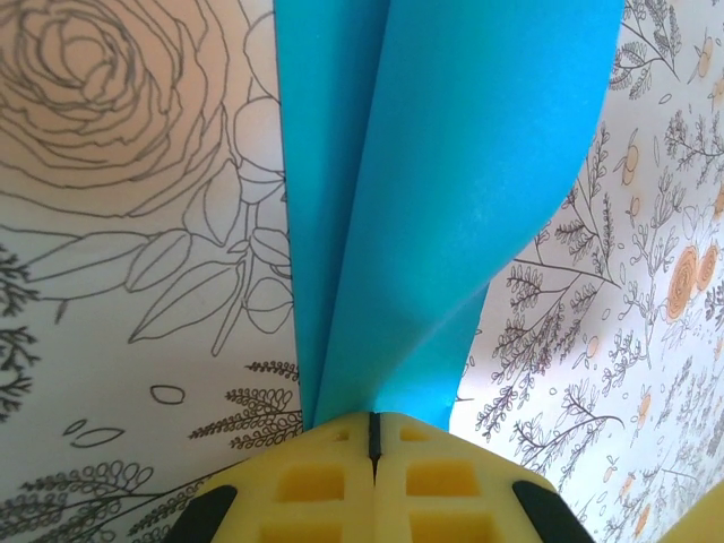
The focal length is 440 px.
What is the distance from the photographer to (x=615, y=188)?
150mm

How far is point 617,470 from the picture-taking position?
221 millimetres

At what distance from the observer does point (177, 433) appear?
2.71 inches

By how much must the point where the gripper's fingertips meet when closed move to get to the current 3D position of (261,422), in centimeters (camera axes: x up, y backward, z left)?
(0.7, 1.5, 2.0)

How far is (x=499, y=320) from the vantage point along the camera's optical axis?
12.1 centimetres

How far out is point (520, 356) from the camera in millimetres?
133

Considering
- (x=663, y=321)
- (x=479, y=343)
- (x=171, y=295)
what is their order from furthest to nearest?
(x=663, y=321) > (x=479, y=343) > (x=171, y=295)

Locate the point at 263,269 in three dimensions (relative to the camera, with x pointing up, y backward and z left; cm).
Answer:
(0.0, -7.2, 1.7)

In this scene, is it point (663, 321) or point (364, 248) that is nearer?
point (364, 248)

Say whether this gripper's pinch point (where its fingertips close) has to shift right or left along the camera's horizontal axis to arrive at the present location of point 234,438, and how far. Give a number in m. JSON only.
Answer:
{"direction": "left", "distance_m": 0.024}

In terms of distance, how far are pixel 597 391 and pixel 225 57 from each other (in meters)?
0.184

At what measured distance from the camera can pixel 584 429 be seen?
0.179 metres

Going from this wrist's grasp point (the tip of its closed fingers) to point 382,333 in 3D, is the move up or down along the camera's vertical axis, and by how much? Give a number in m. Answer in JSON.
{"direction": "up", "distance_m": 0.024}

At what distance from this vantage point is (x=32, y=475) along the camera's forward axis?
0.189 feet

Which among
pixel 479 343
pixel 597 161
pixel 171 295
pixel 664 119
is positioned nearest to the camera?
pixel 171 295

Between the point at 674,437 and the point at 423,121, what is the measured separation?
0.321 meters

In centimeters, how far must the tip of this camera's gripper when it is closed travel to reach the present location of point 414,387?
1.4

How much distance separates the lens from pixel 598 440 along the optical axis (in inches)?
7.64

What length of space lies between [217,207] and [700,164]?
226 millimetres

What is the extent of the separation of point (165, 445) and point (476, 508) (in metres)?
0.047

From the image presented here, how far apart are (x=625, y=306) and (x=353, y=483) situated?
158 mm

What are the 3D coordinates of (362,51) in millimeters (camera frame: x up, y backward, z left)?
(37, -73, 1)

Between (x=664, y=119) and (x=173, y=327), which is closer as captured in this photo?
(x=173, y=327)

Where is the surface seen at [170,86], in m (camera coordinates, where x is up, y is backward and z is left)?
(0.025, -0.058, 0.026)

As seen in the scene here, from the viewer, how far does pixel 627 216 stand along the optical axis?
161 millimetres

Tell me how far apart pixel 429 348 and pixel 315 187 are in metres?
0.046

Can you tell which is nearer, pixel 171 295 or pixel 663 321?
pixel 171 295
